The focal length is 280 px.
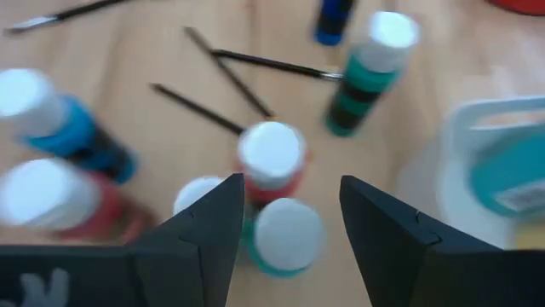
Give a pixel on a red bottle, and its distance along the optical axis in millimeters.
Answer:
[272,162], 116 millimeters

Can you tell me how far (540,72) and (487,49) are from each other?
0.052 m

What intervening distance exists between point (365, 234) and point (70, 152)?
15.7cm

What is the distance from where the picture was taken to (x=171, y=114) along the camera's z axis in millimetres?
234

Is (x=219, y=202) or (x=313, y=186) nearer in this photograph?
(x=219, y=202)

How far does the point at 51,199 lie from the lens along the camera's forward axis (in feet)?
0.347

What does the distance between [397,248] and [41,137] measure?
6.50 inches

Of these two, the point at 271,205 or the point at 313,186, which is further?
the point at 313,186

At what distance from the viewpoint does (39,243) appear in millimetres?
190

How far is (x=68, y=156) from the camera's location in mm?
153

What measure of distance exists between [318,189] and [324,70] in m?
0.116

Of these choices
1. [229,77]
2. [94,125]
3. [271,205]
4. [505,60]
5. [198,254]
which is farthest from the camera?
[505,60]

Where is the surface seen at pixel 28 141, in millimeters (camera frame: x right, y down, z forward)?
(-122, -7, 138)

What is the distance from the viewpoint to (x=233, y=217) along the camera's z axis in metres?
0.086

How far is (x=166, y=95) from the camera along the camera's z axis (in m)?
0.241

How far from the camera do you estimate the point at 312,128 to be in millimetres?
235

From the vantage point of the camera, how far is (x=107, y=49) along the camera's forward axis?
0.845 ft

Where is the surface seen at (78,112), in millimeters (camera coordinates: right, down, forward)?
(-103, -22, 148)
